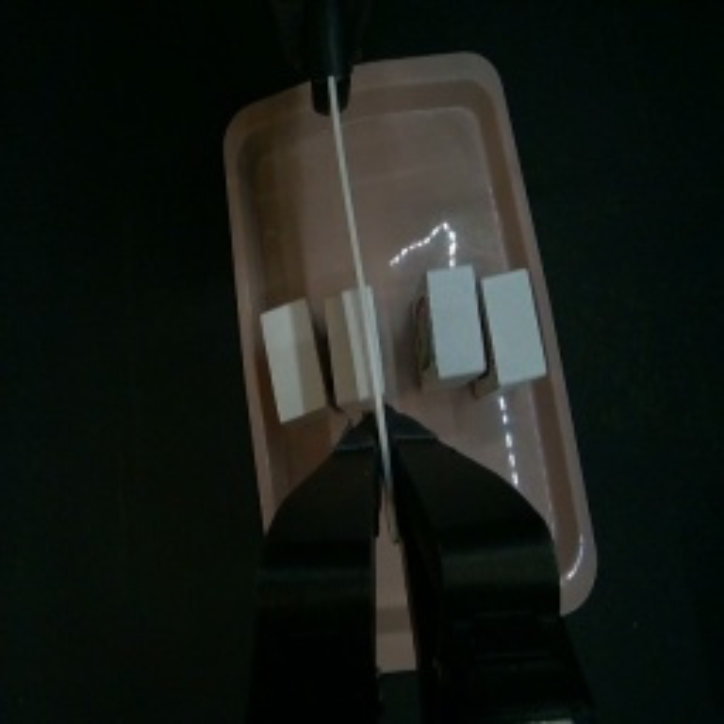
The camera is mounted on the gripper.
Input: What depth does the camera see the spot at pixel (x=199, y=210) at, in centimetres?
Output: 24.0 centimetres
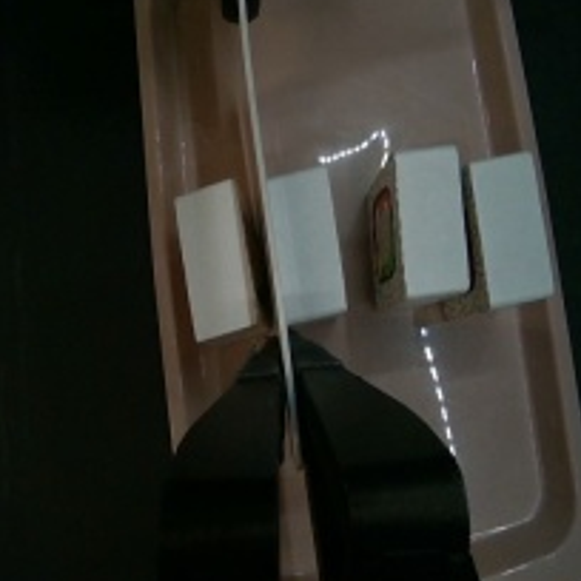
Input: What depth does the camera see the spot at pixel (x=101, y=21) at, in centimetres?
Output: 19.7 centimetres
